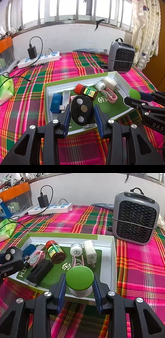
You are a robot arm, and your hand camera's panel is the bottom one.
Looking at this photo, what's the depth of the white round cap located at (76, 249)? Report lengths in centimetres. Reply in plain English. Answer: The distance from the camera to the white round cap located at (76, 249) is 20.0 centimetres.
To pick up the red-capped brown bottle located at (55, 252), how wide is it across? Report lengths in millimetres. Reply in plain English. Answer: To grasp the red-capped brown bottle located at (55, 252), the gripper must open about 29 millimetres.
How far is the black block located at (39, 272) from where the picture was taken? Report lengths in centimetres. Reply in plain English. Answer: The black block located at (39, 272) has a depth from the camera of 17.2 centimetres.
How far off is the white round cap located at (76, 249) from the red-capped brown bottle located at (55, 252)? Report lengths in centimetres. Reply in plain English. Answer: The direct distance between the red-capped brown bottle located at (55, 252) and the white round cap located at (76, 249) works out to 4.5 centimetres.
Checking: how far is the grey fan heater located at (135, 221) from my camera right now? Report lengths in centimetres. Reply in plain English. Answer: The distance between the lens and the grey fan heater located at (135, 221) is 18.3 centimetres.
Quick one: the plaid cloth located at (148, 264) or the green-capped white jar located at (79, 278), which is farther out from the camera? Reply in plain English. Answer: Of the green-capped white jar located at (79, 278) and the plaid cloth located at (148, 264), the one farther from the camera is the plaid cloth.
